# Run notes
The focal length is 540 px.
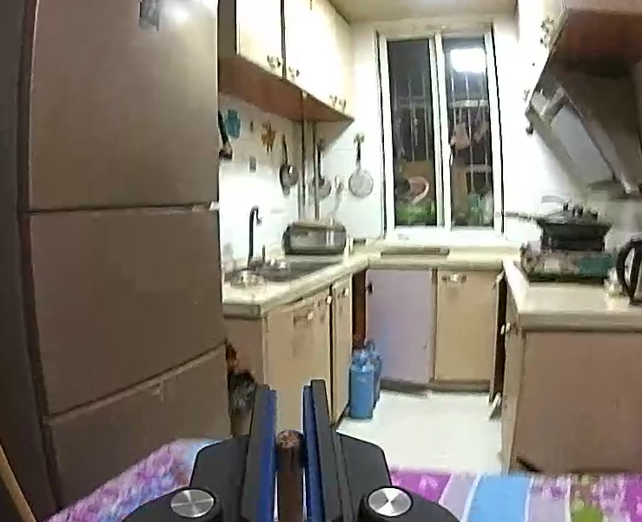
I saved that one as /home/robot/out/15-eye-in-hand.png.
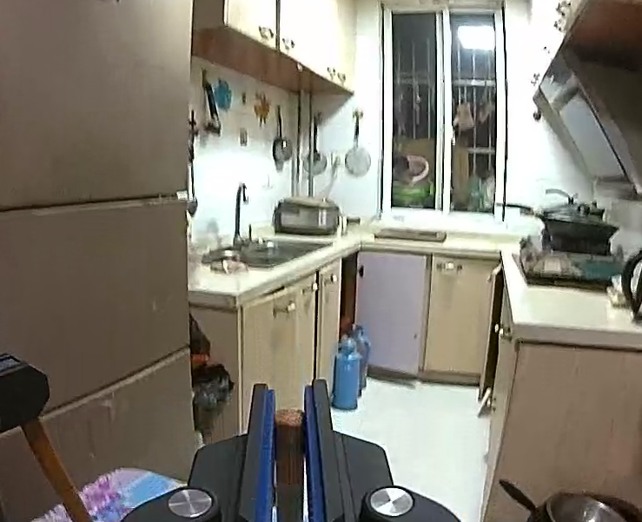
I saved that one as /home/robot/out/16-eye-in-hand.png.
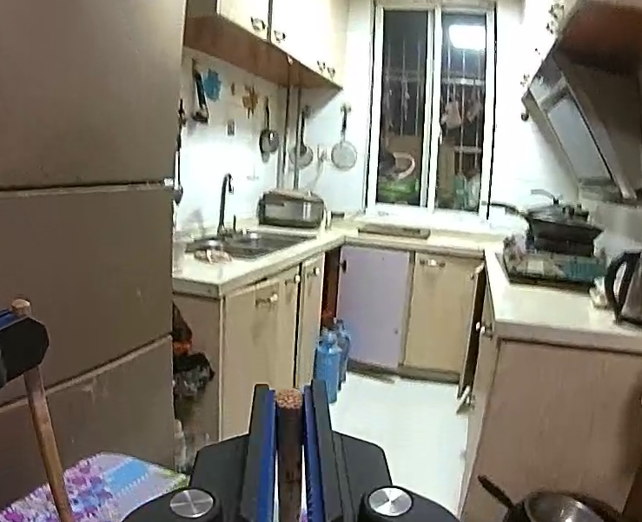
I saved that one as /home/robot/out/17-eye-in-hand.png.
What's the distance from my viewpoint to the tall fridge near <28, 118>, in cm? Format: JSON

{"answer_cm": 72.7}

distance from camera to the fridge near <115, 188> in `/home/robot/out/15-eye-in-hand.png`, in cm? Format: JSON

{"answer_cm": 93.3}

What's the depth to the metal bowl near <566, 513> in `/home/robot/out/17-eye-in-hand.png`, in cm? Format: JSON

{"answer_cm": 128.1}

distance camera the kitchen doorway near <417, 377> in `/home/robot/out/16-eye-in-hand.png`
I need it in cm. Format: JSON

{"answer_cm": 296.4}

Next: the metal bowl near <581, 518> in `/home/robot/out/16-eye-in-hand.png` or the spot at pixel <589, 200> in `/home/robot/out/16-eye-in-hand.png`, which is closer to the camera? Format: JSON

{"answer": "metal bowl near <581, 518> in `/home/robot/out/16-eye-in-hand.png`"}

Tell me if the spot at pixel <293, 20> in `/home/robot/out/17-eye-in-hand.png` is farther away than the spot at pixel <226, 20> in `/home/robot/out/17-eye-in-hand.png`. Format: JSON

{"answer": true}

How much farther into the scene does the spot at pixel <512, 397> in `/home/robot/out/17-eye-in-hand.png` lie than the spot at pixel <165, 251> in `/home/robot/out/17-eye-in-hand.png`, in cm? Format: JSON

{"answer_cm": 24.3}

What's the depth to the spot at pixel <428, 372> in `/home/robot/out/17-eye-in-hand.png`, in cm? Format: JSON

{"answer_cm": 292.9}

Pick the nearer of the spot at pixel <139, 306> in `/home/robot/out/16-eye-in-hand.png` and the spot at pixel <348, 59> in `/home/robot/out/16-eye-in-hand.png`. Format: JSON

{"answer": "spot at pixel <139, 306> in `/home/robot/out/16-eye-in-hand.png`"}

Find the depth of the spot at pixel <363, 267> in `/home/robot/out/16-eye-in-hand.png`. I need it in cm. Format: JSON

{"answer_cm": 293.8}

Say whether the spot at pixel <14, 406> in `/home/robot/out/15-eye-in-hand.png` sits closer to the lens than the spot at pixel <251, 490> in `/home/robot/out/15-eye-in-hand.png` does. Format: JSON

{"answer": false}

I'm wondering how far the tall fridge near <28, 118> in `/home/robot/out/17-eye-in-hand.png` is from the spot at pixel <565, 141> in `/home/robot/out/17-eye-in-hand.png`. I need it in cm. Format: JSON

{"answer_cm": 226.3}

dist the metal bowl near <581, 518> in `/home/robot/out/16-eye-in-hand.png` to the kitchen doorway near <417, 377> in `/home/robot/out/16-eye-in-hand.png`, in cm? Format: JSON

{"answer_cm": 172.8}

